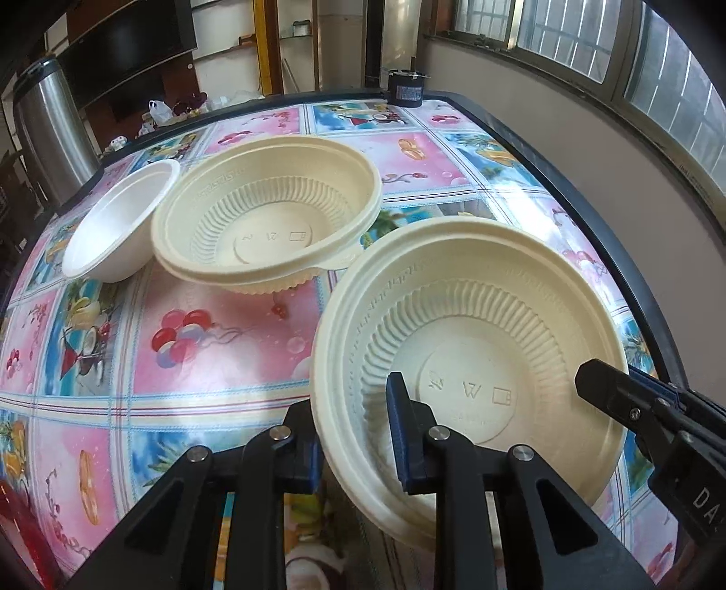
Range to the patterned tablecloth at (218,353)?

Somewhere near 142 millimeters.

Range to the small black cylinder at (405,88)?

Somewhere near 328 millimeters.

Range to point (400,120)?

Somewhere near 314 millimeters.

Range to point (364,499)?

Somewhere near 65 millimeters.

